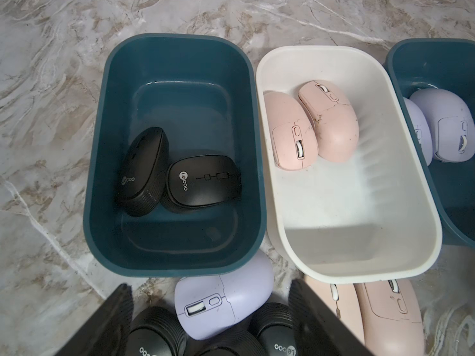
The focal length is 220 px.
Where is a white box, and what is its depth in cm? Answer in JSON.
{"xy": [402, 237], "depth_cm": 23.2}
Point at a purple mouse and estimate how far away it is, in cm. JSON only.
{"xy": [239, 287], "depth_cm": 20.8}
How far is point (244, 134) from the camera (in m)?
0.250
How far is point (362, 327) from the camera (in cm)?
22.0
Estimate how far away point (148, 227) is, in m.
0.246
